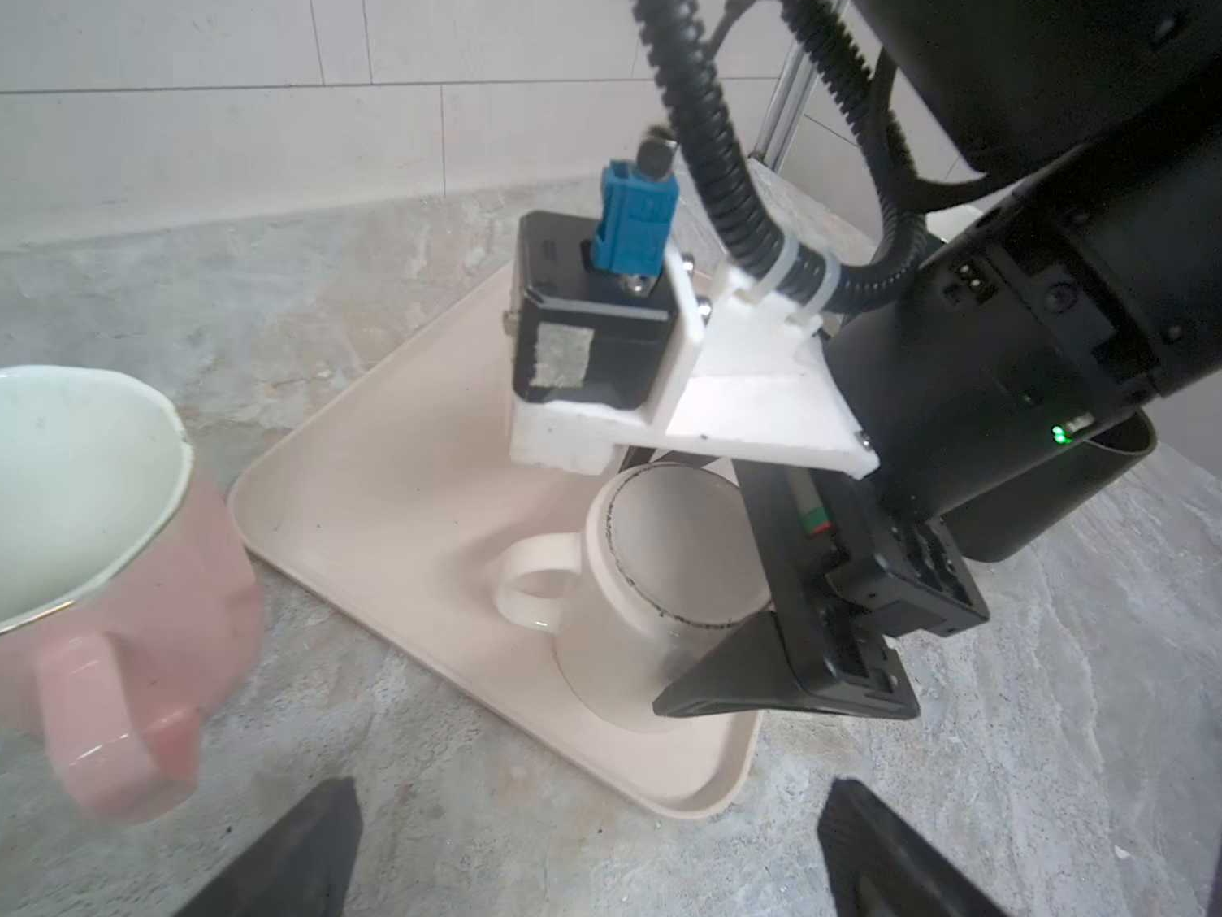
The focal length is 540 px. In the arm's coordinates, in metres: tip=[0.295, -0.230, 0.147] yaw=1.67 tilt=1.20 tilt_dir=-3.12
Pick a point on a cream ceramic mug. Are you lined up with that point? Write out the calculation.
Cream ceramic mug: at (660, 558)
Where the gripper would land if it went straight down: (522, 902)
Offset right in the picture ≈ 0.035 m
Offset up in the picture ≈ 0.086 m
Picture right, in the arm's axes = (cos(yaw), sin(yaw)) = (cos(1.67), sin(1.67)) = (-0.099, 0.995)
Picture up, in the arm's axes = (-sin(yaw), cos(yaw)) = (-0.995, -0.099)
Move = offset right × picture right + offset up × picture up = 0.035 × (-0.099, 0.995) + 0.086 × (-0.995, -0.099) = (-0.089, 0.026) m
Target = tip + move = (0.295, -0.230) + (-0.089, 0.026) = (0.206, -0.204) m
Length of the move = √((-0.089)² + 0.026²) = 0.093 m
Lined up (within 0.02 m)? 0.093 ≥ 0.02, so no
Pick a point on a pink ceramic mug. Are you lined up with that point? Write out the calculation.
Pink ceramic mug: at (49, 551)
Where the gripper would land if it went straight down: (522, 902)
Offset right in the picture ≈ -0.174 m
Offset up in the picture ≈ 0.083 m
Picture right, in the arm's axes = (cos(yaw), sin(yaw)) = (cos(1.67), sin(1.67)) = (-0.099, 0.995)
Picture up, in the arm's axes = (-sin(yaw), cos(yaw)) = (-0.995, -0.099)
Move = offset right × picture right + offset up × picture up = -0.174 × (-0.099, 0.995) + 0.083 × (-0.995, -0.099) = (-0.065, -0.181) m
Target = tip + move = (0.295, -0.230) + (-0.065, -0.181) = (0.230, -0.411) m
Length of the move = √((-0.065)² + (-0.181)²) = 0.192 m
Lined up (within 0.02 m)? 0.192 ≥ 0.02, so no
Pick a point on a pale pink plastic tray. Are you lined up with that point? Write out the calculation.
Pale pink plastic tray: at (384, 504)
Where the gripper would land if it went straight down: (522, 902)
Offset right in the picture ≈ -0.085 m
Offset up in the picture ≈ 0.156 m
Picture right, in the arm's axes = (cos(yaw), sin(yaw)) = (cos(1.67), sin(1.67)) = (-0.099, 0.995)
Picture up, in the arm's axes = (-sin(yaw), cos(yaw)) = (-0.995, -0.099)
Move = offset right × picture right + offset up × picture up = -0.085 × (-0.099, 0.995) + 0.156 × (-0.995, -0.099) = (-0.147, -0.100) m
Target = tip + move = (0.295, -0.230) + (-0.147, -0.100) = (0.148, -0.330) m
Length of the move = √((-0.147)² + (-0.100)²) = 0.178 m
Lined up (within 0.02 m)? 0.178 ≥ 0.02, so no
